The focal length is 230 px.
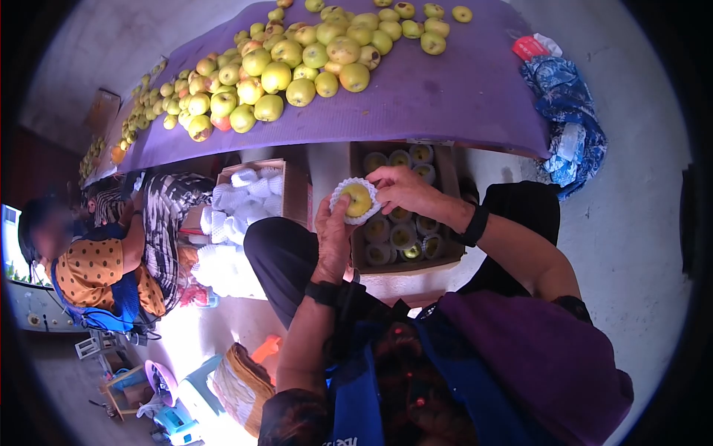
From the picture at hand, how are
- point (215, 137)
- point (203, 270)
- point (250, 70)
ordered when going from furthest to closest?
point (203, 270)
point (215, 137)
point (250, 70)

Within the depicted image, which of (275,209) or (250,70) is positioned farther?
(275,209)

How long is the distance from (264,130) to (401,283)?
2.112ft

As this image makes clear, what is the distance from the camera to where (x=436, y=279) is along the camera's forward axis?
0.731 meters

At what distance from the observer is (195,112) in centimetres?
45.9

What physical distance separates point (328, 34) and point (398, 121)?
9.92 inches

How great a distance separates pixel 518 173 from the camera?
0.738 m

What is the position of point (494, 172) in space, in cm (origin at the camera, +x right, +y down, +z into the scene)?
(57.9, -19.4, 76.1)

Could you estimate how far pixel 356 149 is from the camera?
76.3cm

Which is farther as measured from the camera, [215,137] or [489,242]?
[215,137]

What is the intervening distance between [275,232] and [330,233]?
0.416 ft

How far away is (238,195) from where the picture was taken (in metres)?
0.661

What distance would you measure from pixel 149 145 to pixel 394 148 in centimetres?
99.2

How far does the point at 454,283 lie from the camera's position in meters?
0.735

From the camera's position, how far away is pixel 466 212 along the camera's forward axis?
292 millimetres

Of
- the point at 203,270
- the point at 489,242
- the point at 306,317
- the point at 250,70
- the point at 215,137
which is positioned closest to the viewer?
the point at 489,242

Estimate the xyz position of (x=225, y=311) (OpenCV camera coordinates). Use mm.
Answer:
(-569, 417, 879)

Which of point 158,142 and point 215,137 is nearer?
point 215,137

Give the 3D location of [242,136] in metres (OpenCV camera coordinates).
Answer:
(-0.258, -0.203, 0.481)

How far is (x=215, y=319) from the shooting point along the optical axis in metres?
0.890

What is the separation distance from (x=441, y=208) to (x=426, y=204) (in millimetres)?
23

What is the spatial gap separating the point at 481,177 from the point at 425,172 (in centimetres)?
27.3

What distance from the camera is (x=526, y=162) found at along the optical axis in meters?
0.673
